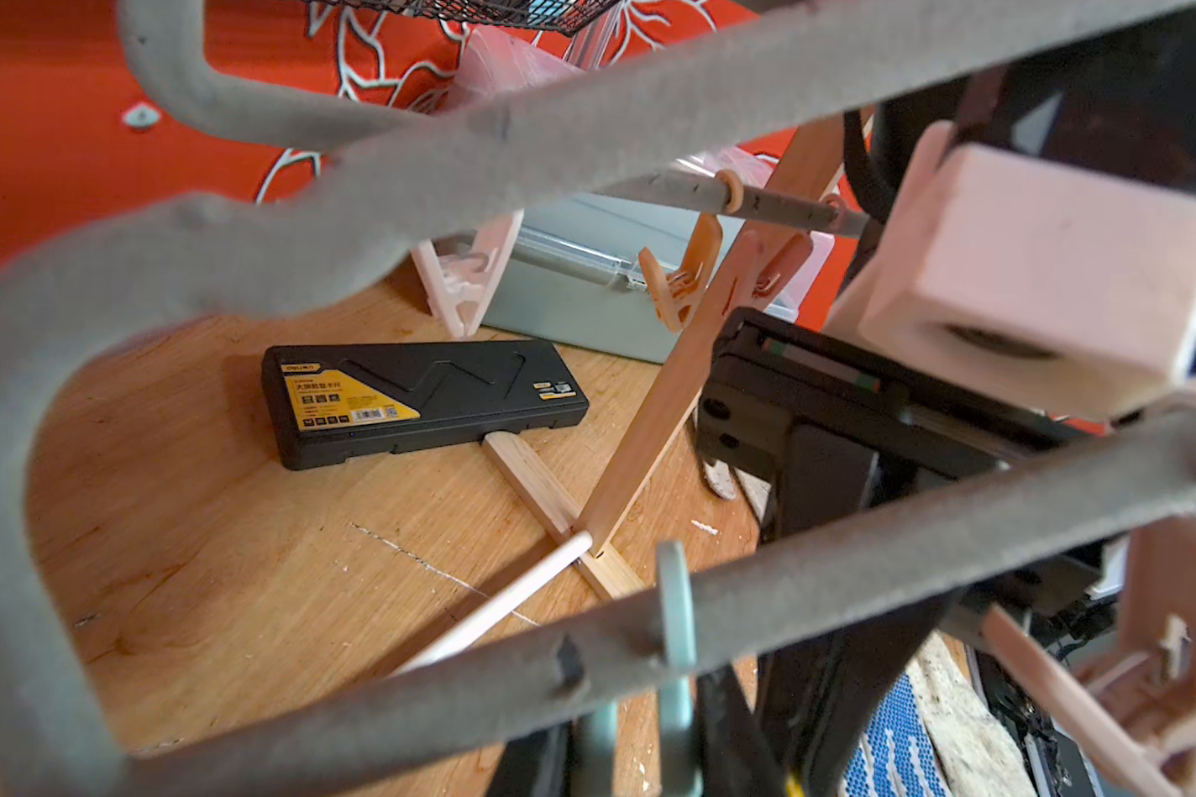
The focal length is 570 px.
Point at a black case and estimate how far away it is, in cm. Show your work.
Position in the image: (470, 387)
Edge pixels: (269, 411), (563, 363)
Span in pixels = √((563 - 269)² + (411 - 363)²) = 298 px
True span ≈ 24.5 cm
Depth = focal length · true span / span in pixels = 570 · 24.5 / 298 = 46.9 cm
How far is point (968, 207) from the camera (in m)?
0.07
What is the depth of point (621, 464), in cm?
37.8
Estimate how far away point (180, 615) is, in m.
0.29
